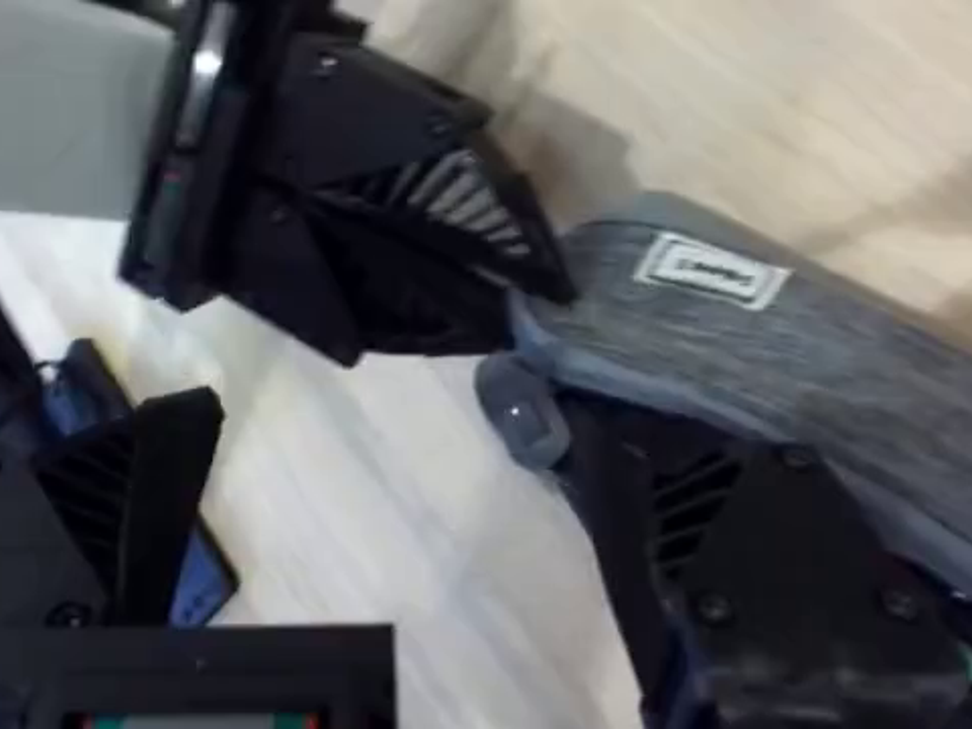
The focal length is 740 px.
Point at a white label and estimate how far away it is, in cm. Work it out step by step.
Location: (687, 264)
Opposite edges: (646, 254), (779, 288)
Size in pixels = √((779 − 646)² + (288 − 254)²) = 137 px
Physical size ≈ 3.8 cm
Distance = focal length × physical size ÷ size in pixels = 740 × 3.8 ÷ 137 = 20.5 cm
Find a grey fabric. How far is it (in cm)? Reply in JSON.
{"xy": [813, 371], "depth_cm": 18.1}
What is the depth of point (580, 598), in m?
0.306
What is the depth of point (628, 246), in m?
0.230
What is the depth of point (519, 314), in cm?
21.6
